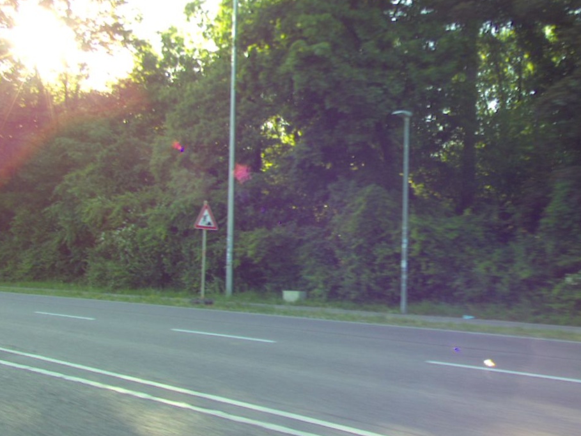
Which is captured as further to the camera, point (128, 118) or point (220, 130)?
point (128, 118)

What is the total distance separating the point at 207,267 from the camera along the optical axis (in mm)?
23926

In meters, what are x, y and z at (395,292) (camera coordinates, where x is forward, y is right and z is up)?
(18.09, 3.02, -2.08)

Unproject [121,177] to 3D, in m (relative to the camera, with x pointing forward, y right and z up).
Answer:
(32.59, -8.50, 1.97)

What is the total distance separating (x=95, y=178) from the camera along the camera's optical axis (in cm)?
3209

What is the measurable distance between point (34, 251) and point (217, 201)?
14.6 meters

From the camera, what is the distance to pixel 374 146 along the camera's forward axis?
23.0m

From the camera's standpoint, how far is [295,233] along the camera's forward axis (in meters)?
23.4

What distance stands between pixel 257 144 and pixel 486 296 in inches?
541

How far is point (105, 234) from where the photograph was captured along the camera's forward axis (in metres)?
29.5

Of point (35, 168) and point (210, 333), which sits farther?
point (35, 168)

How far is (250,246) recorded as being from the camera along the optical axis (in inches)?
899

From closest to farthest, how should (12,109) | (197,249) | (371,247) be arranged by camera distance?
(371,247)
(197,249)
(12,109)

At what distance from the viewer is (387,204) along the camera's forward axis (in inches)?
747

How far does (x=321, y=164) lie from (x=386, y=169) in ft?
7.74

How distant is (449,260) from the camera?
1740cm

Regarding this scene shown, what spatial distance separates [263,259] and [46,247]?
54.2ft

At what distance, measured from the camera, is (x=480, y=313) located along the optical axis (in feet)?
52.3

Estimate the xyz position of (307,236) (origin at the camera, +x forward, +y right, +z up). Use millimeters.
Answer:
(23336, 637, -686)

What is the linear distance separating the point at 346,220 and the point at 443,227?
10.0ft

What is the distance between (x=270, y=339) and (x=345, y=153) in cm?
1173

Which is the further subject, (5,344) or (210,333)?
(210,333)

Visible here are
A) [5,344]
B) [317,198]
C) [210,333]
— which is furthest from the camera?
[317,198]
